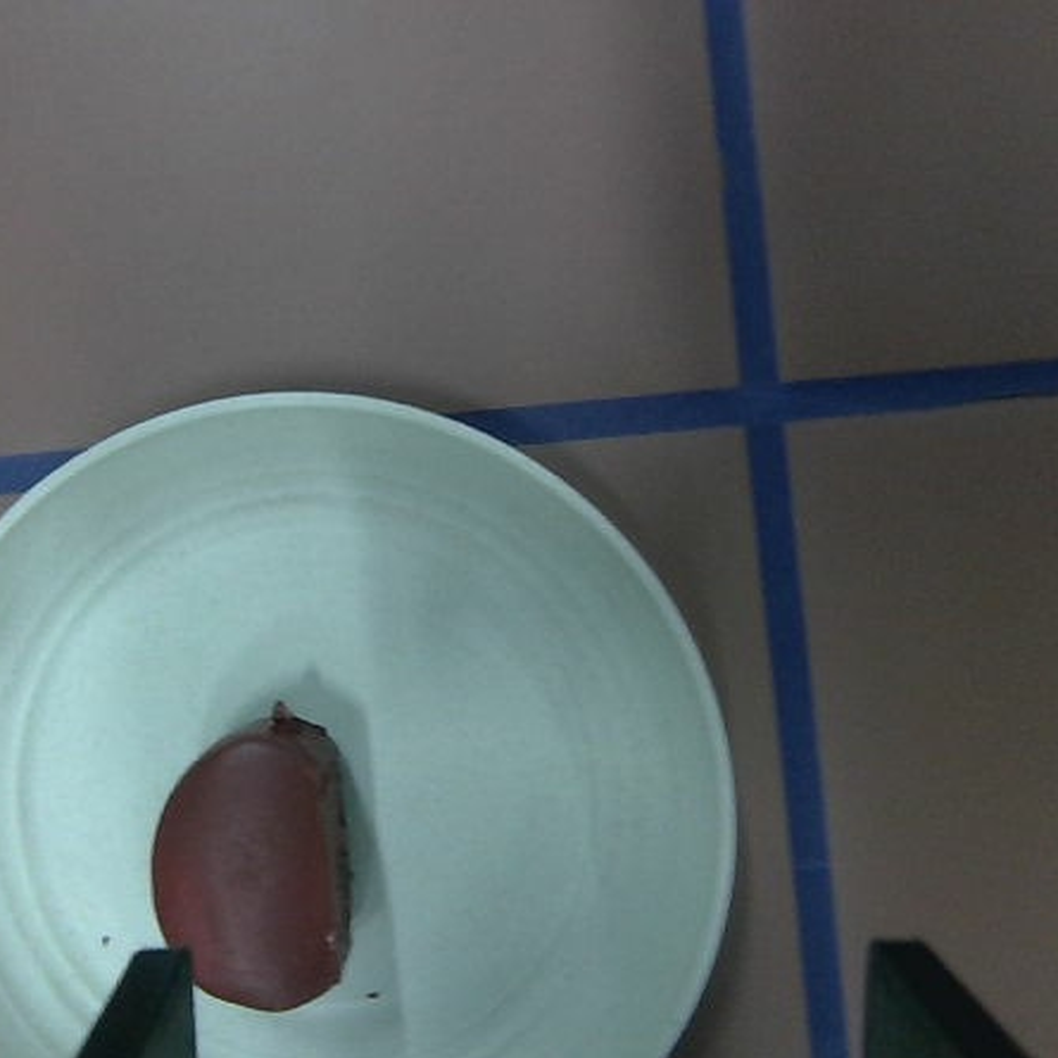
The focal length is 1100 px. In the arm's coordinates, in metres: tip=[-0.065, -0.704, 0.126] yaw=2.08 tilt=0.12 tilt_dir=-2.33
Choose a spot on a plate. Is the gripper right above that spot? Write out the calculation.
Plate: pixel (360, 559)
Going straight down, the gripper lands at: (502, 805)
Gap right in the picture ≈ -0.035 m
Gap up in the picture ≈ 0.062 m
Picture right, in the arm's axes = (cos(yaw), sin(yaw)) = (cos(2.08), sin(2.08)) = (-0.487, 0.873)
Picture up, in the arm's axes = (-sin(yaw), cos(yaw)) = (-0.873, -0.487)
Move = gap right × picture right + gap up × picture up = -0.035 × (-0.487, 0.873) + 0.062 × (-0.873, -0.487) = (-0.037, -0.061) m
Goal = tip + move = (-0.065, -0.704) + (-0.037, -0.061) = (-0.102, -0.765) m
Distance to move = √((-0.037)² + (-0.061)²) = 0.071 m
Lined up (within 0.02 m)? 0.071 ≥ 0.02, so no
